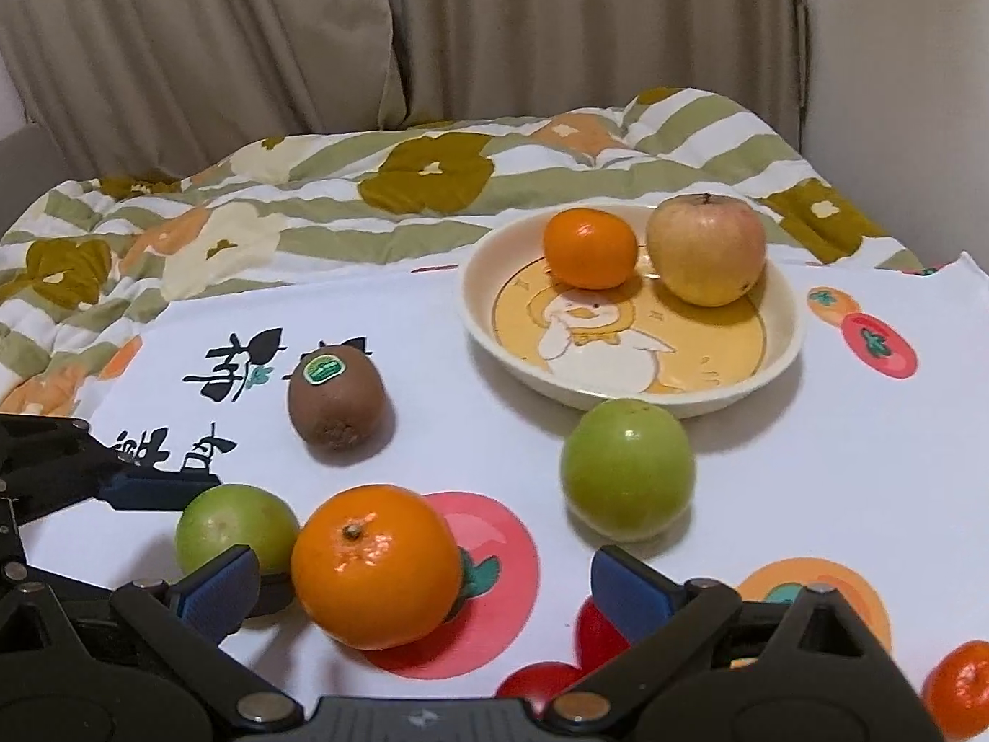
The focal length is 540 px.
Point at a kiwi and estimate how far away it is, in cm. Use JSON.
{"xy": [338, 398], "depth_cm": 24.6}
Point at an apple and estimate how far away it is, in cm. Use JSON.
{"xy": [706, 244], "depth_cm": 24.3}
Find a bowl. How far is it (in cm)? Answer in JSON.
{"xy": [582, 349], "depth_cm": 27.9}
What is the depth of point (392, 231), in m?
0.808
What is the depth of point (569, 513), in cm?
22.1
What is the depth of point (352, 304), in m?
0.363
